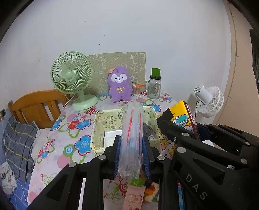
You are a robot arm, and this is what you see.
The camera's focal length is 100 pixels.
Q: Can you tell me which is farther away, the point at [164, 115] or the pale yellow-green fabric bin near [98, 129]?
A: pale yellow-green fabric bin near [98, 129]
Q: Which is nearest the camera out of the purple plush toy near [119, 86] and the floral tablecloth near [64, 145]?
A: floral tablecloth
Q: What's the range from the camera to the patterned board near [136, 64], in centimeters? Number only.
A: 60.4
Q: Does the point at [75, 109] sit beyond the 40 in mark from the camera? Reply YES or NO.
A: NO
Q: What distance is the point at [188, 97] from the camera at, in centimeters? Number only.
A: 80.8
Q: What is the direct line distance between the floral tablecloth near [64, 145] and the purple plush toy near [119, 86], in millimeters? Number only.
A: 411
